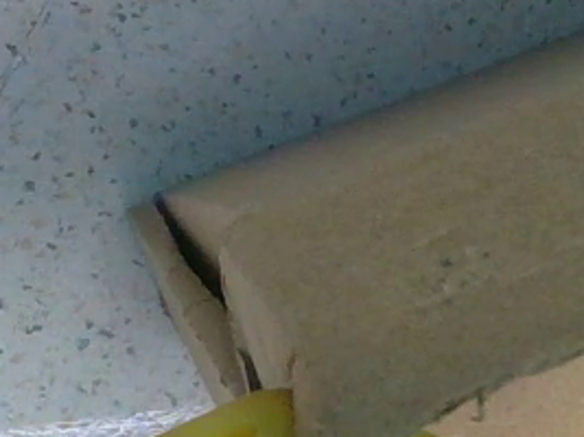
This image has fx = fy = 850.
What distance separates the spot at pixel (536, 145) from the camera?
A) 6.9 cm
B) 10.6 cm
B) 10.6 cm
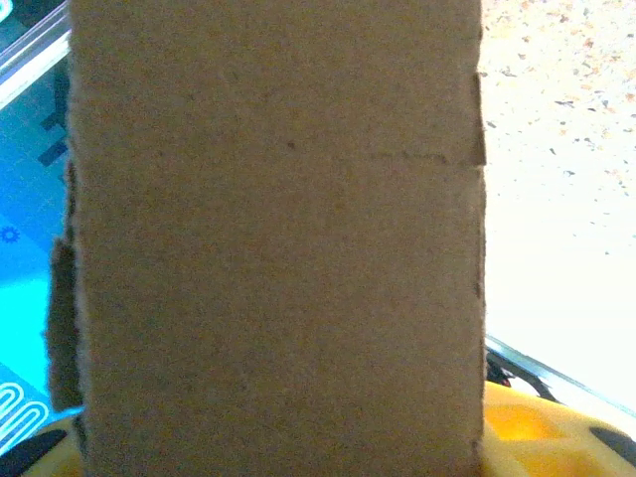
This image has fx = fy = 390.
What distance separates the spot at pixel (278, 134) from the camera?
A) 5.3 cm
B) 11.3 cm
A) 5.3 cm
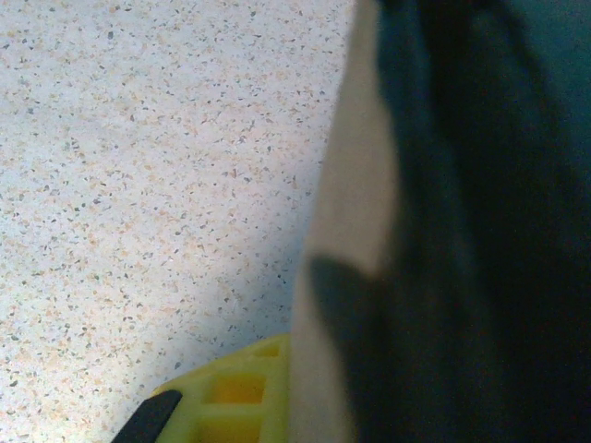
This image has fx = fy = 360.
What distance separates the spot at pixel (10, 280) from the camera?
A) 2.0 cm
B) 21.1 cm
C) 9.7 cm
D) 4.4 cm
B) 21.1 cm
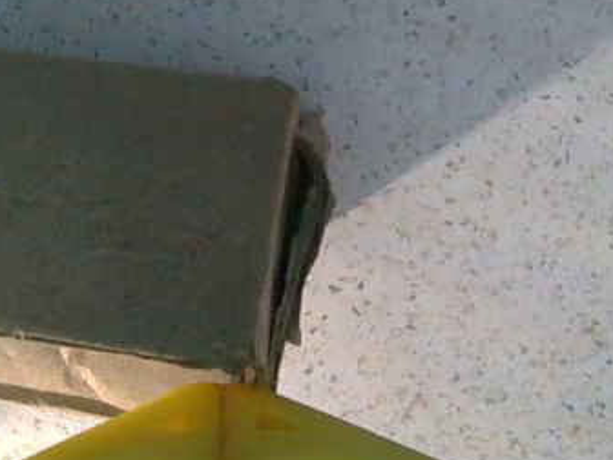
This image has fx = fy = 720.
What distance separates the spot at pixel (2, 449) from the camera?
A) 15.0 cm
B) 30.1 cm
B) 30.1 cm
